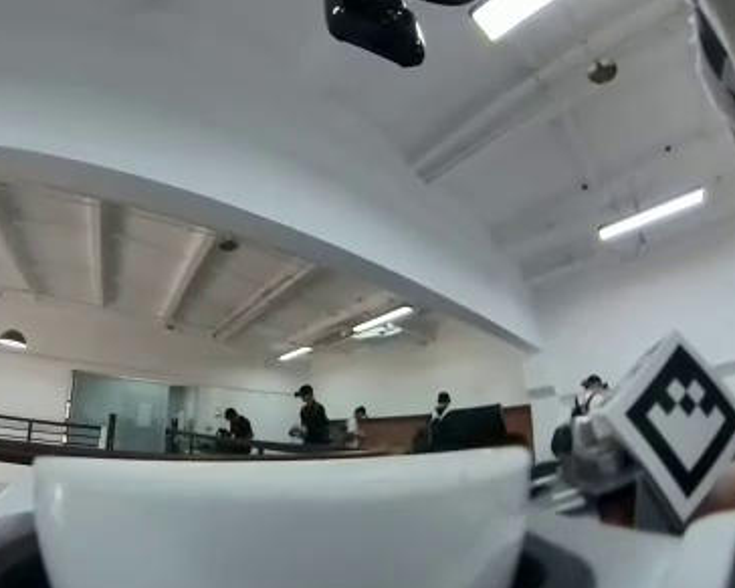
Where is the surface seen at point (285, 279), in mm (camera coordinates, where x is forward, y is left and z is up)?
(4337, 1157, 226)

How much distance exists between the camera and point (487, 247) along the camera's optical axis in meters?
3.843

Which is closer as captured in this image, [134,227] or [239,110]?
[239,110]

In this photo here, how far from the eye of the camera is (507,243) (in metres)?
4.229

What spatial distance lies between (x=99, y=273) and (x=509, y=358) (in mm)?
6520

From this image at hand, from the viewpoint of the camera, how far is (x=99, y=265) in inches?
133.52

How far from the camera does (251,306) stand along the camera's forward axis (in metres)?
4.744

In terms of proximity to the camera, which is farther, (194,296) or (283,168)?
(194,296)

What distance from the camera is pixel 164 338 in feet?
14.749

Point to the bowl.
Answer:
(283,584)

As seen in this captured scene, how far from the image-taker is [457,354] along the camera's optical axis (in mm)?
5240

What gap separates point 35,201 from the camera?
2.240 metres

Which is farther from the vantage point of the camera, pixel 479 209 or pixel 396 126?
pixel 479 209

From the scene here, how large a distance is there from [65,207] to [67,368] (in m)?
2.613

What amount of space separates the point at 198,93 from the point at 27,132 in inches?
39.81

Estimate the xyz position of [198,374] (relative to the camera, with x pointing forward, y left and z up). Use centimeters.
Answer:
(466.4, 293.2, -139.2)

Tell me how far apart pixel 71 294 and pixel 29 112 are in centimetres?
432.7

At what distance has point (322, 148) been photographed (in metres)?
2.157
